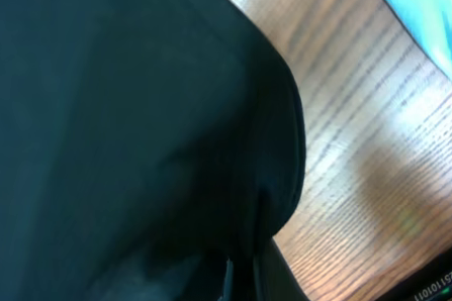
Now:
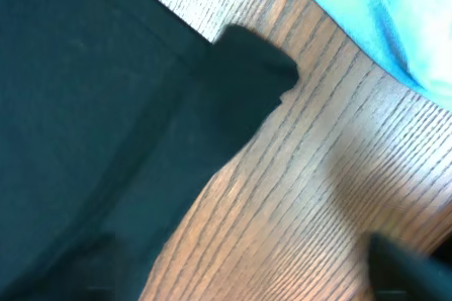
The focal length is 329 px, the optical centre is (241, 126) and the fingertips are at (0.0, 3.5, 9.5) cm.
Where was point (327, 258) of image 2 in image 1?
[348, 244]
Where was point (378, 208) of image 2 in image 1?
[406, 201]
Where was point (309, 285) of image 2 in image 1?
[328, 267]
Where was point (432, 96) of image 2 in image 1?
out of view
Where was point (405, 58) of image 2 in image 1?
out of view
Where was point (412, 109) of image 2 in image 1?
out of view
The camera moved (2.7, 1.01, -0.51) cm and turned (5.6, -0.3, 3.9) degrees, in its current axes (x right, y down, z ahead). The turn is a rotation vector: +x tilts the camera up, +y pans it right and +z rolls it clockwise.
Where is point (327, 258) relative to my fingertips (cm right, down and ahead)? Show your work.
In image 1: (348, 244)
Lens distortion: small
With the camera's turn undone = (348, 244) rotated by (-5.6, 0.3, -3.9) degrees = (363, 274)
Disparity in x = 363 - 327 = 36 px
Pixels from centre = 363 - 241 = 122 px
Depth = (focal length * move right - pixels from centre * move ahead) / disparity = (329 * 2.7 - 122 * (-0.51)) / 36 = (888.3 - (-62.22)) / 36 = 950.52 / 36 = 26.4 cm
Right of the camera = (x - centre x) * depth / focal length = (327 - 241) * 26.4 / 329 = 6.9 cm
Down from the camera = (y - centre y) * depth / focal length = (258 - 126) * 26.4 / 329 = 10.6 cm
Offset = (right, down, depth) - fingertips = (6.9, 10.6, 26.4) - (0.0, 3.5, 9.5) = (6.9, 7.1, 16.9) cm
Would the fingertips close on that exact spot? no
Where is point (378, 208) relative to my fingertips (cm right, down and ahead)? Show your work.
In image 1: (406, 201)
Lens distortion: small
With the camera's turn undone = (406, 201) rotated by (-5.6, 0.3, -3.9) degrees = (418, 224)
Disparity in x = 418 - 378 = 40 px
Pixels from centre = 418 - 241 = 177 px
Depth = (focal length * move right - pixels from centre * move ahead) / disparity = (329 * 2.7 - 177 * (-0.51)) / 40 = (888.3 - (-90.27)) / 40 = 978.57 / 40 = 24.5 cm
Right of the camera = (x - centre x) * depth / focal length = (378 - 241) * 24.5 / 329 = 10.2 cm
Down from the camera = (y - centre y) * depth / focal length = (208 - 126) * 24.5 / 329 = 6.1 cm
Offset = (right, down, depth) - fingertips = (10.2, 6.1, 24.5) - (0.0, 3.5, 9.5) = (10.2, 2.6, 15.0) cm
Would the fingertips close on that exact spot? no
